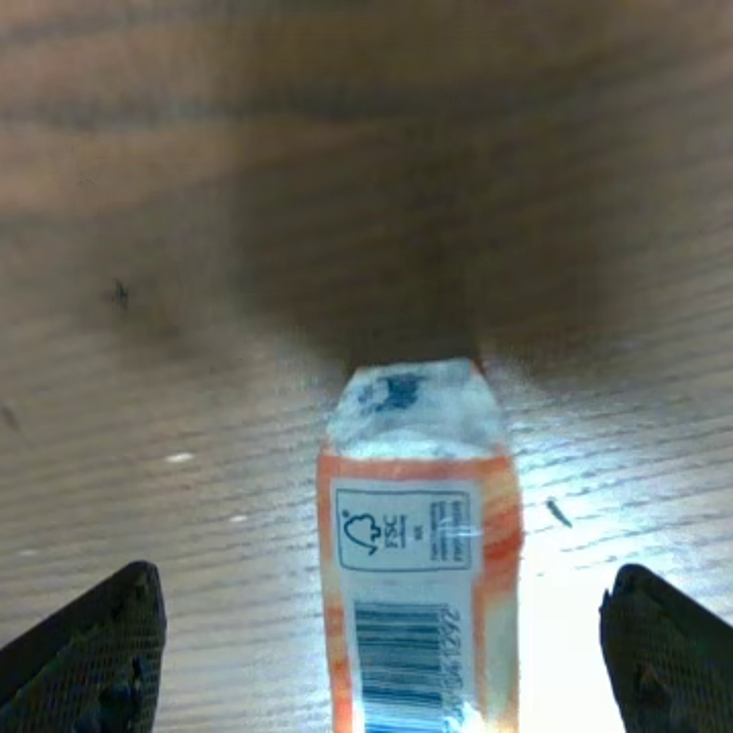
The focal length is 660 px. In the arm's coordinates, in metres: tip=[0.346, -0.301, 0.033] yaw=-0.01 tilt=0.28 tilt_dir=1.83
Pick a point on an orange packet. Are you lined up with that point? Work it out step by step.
Orange packet: pixel (420, 501)
Where the gripper would land: (371, 601)
Error right in the image ≈ 0.007 m
Error up in the image ≈ 0.019 m
Image right, in the arm's axes = (cos(yaw), sin(yaw)) = (cos(-0.01), sin(-0.01)) = (1.000, -0.010)
Image up, in the arm's axes = (-sin(yaw), cos(yaw)) = (0.010, 1.000)
Move = error right × image right + error up × image up = 0.007 × (1.000, -0.010) + 0.019 × (0.010, 1.000) = (0.007, 0.019) m
Goal = tip + move = (0.346, -0.301) + (0.007, 0.019) = (0.353, -0.282) m
Length of the move = √(0.007² + 0.019²) = 0.02025 m
Lined up (within 0.02 m)? 0.02025 ≥ 0.02, so no
